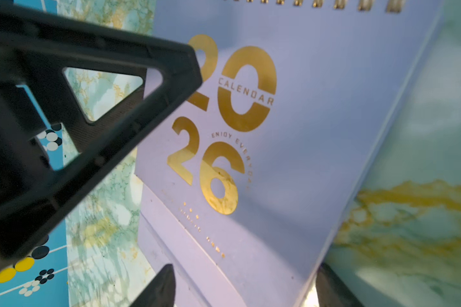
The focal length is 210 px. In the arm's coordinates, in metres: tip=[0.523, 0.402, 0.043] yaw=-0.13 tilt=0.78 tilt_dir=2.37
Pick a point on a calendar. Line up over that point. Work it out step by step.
Calendar: pixel (244, 267)
Going straight down, the gripper lands at: (264, 258)
Error right in the picture: about -0.014 m
Error up in the picture: about -0.010 m
Picture right, in the arm's axes = (cos(yaw), sin(yaw)) = (cos(-0.13), sin(-0.13)) = (0.992, -0.130)
Picture up, in the arm's axes = (-sin(yaw), cos(yaw)) = (0.130, 0.992)
Move = error right * picture right + error up * picture up = -0.014 * (0.992, -0.130) + (-0.010) * (0.130, 0.992) = (-0.015, -0.008) m
New position = tip + move = (0.523, 0.402) + (-0.015, -0.008) = (0.508, 0.394) m
Distance to move = sqrt((-0.015)^2 + (-0.008)^2) = 0.017 m
Lined up to begin with (within 0.02 m)? 0.017 < 0.02, so yes
